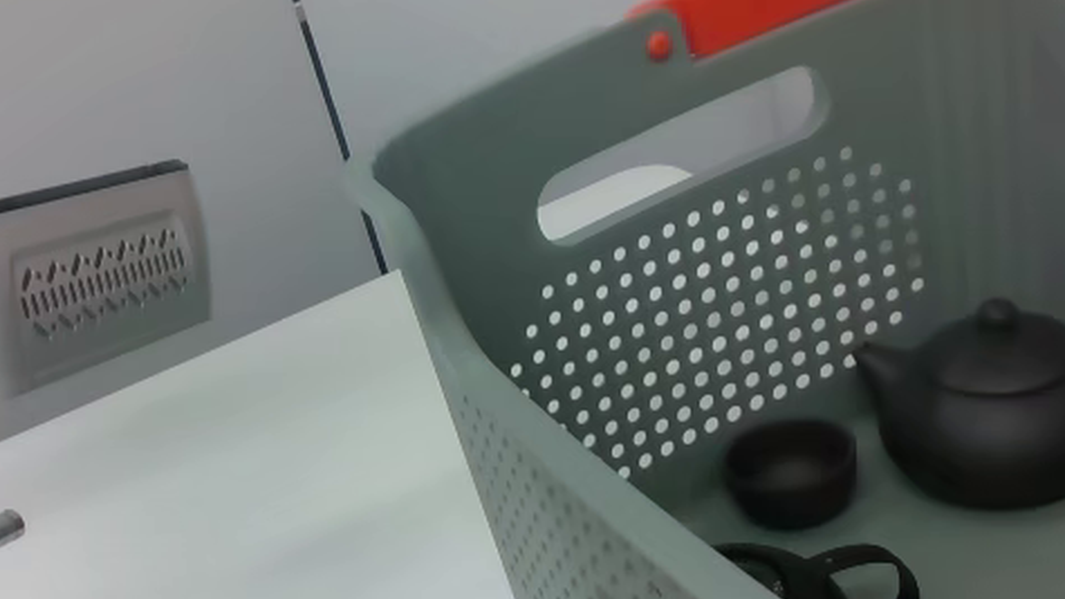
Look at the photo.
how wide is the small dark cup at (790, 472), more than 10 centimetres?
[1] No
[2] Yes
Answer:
1
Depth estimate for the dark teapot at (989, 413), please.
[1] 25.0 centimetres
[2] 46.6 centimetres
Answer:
2
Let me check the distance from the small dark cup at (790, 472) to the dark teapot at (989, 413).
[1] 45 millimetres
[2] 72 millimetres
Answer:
2
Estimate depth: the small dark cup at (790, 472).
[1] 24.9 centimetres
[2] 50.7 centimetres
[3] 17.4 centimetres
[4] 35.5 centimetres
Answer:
2
